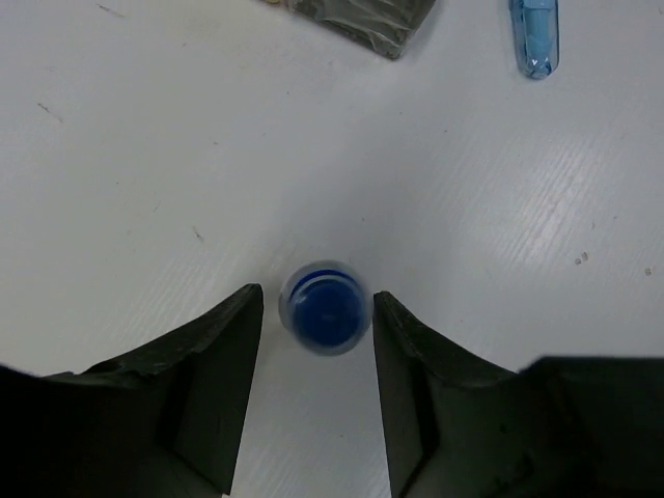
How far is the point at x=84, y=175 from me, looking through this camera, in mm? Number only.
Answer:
210
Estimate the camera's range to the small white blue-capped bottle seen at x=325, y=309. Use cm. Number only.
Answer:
13
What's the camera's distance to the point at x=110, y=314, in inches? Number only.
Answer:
8
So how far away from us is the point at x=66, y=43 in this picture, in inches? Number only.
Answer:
9
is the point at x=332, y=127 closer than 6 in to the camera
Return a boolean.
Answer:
false
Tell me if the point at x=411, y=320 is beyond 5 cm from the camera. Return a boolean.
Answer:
true
